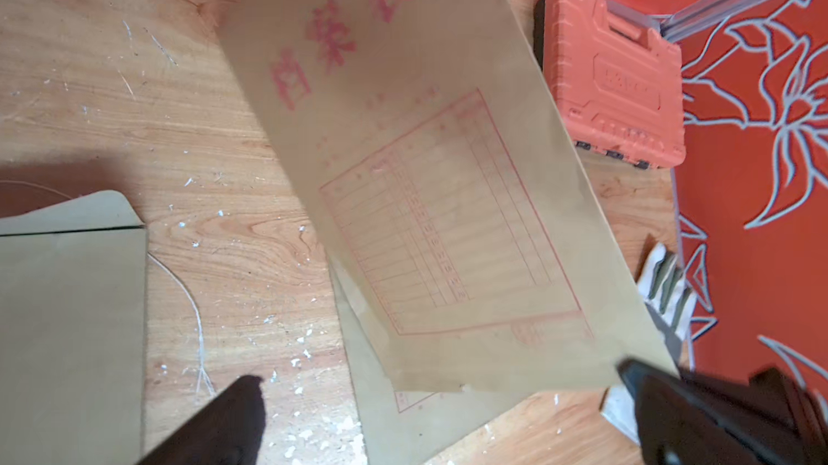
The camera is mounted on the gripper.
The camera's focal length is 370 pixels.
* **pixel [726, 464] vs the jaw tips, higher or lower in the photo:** lower
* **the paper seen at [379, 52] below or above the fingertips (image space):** above
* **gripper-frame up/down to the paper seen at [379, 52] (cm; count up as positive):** 5.4
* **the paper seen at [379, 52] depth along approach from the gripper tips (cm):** 16.1
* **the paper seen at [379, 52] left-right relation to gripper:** left
